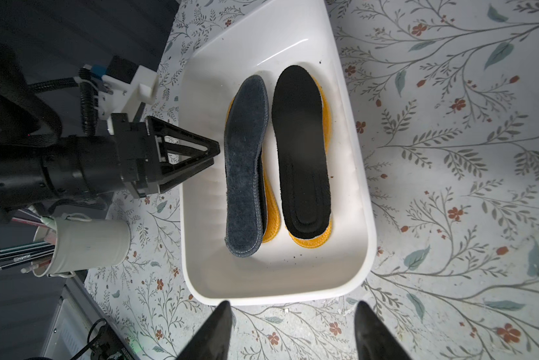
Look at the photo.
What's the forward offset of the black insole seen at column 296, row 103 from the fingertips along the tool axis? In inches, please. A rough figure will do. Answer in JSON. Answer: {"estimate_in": 10}
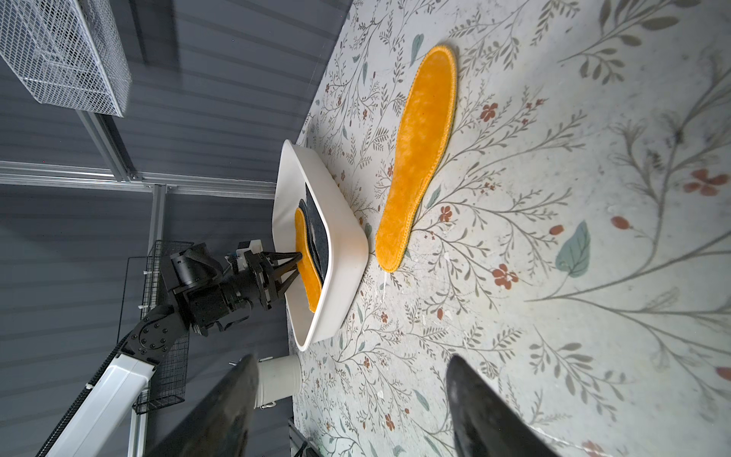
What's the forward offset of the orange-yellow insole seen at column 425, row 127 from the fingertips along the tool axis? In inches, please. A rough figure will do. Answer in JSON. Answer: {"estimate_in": 9}
